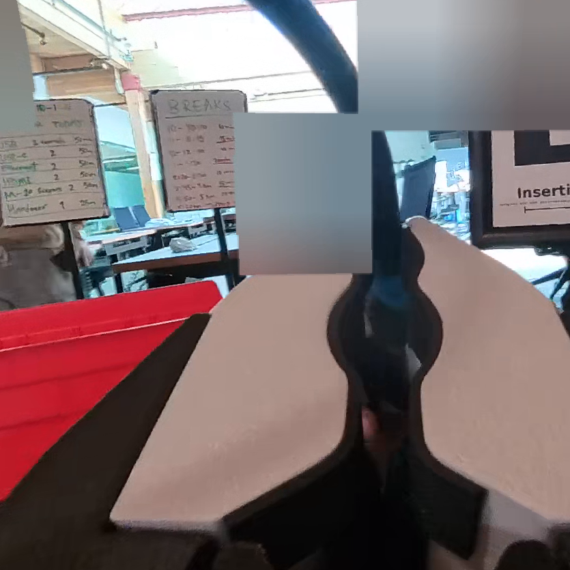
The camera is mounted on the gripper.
<question>How much distance separates the camera from pixel (369, 334)? Give it in inches.</question>
<answer>Looks like 4.6 in.</answer>
<question>How much distance separates the camera from pixel (493, 464)? Give it in inches.</question>
<answer>Looks like 2.6 in.</answer>
<question>How much distance separates the camera from pixel (514, 239)? Give it in inches.</question>
<answer>Looks like 21.5 in.</answer>
<question>How much distance separates the camera from pixel (125, 297)? Give it in inches.</question>
<answer>Looks like 23.2 in.</answer>
<question>How much distance separates the camera from pixel (379, 472)? Give it in inches.</question>
<answer>Looks like 4.4 in.</answer>
<question>How much distance separates the camera from pixel (492, 558)? Give it in inches.</question>
<answer>Looks like 2.7 in.</answer>
<question>How far back from the lens is pixel (125, 464)? Give it in inches.</question>
<answer>That's 3.0 in.</answer>
<question>What's the straight distance from pixel (492, 558) over to pixel (514, 239)? Give it in inches.</question>
<answer>Roughly 21.0 in.</answer>
